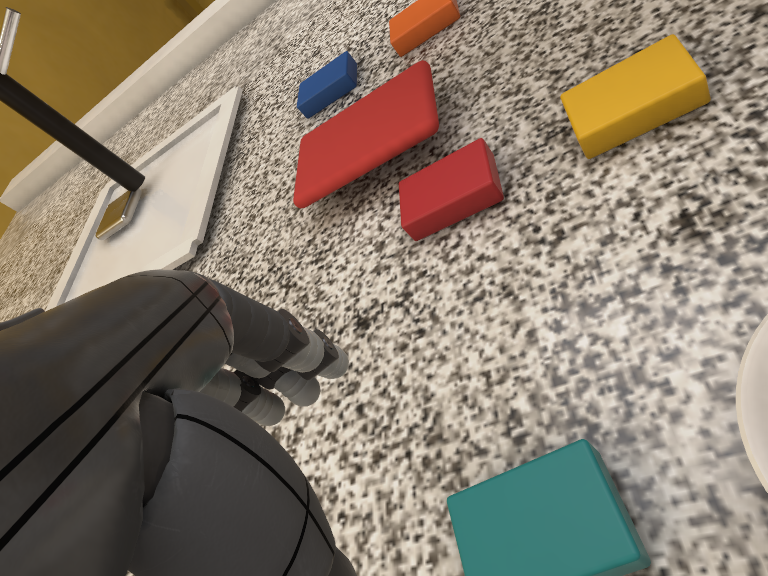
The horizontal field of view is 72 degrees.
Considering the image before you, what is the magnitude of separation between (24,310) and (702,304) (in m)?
1.21

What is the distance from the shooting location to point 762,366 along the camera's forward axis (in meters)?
0.23

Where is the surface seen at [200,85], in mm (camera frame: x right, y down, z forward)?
(-413, -456, 1185)

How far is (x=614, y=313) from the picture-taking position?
33.7 cm

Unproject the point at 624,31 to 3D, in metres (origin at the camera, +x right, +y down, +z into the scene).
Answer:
(0.214, -0.228, 0.467)

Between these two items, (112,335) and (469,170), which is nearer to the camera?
(112,335)

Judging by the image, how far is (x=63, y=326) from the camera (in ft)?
0.24

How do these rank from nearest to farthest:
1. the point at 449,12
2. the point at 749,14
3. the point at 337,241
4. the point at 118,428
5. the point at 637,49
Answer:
the point at 118,428 < the point at 749,14 < the point at 637,49 < the point at 337,241 < the point at 449,12

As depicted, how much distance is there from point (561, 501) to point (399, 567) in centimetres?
12.2

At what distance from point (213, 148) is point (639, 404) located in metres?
0.76

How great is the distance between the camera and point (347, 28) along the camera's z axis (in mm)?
849

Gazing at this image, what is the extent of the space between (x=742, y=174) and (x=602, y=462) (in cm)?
20.6

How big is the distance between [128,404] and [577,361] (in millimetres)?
311

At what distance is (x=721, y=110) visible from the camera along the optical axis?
14.49 inches

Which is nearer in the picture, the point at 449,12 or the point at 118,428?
the point at 118,428

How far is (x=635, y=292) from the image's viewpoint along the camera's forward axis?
1.103 feet

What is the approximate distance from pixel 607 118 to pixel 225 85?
890 millimetres

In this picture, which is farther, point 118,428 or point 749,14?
point 749,14

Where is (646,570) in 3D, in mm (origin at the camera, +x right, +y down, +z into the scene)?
(129, 139, 259)

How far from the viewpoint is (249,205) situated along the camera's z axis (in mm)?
726

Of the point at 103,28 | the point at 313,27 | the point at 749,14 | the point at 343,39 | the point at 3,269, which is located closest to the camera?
the point at 749,14

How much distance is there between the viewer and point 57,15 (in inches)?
96.66

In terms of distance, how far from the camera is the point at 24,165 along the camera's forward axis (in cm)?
203.6
